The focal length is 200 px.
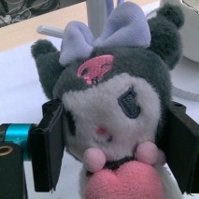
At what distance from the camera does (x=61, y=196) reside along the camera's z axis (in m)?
0.195

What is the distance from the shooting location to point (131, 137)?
8.4 centimetres

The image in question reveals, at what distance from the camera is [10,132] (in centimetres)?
7.8

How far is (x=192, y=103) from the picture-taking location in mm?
246

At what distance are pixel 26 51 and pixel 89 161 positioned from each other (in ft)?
0.833

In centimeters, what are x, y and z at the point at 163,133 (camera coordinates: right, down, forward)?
(2.7, 1.5, 8.8)

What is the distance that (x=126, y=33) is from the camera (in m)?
0.091

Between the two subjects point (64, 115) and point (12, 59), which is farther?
point (12, 59)

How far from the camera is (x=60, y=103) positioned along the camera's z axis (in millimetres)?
90

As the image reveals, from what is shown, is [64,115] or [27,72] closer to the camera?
[64,115]

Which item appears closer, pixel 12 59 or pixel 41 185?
pixel 41 185

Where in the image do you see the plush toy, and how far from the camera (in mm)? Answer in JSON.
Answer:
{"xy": [113, 108], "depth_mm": 81}

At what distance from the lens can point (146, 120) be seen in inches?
3.30

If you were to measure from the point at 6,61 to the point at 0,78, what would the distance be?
0.030 m

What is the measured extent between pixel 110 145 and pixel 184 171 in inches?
1.16

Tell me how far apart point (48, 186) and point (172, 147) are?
0.052 m

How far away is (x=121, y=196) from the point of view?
0.230 feet

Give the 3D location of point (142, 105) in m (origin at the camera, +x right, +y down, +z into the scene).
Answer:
(0.017, 0.002, 0.083)
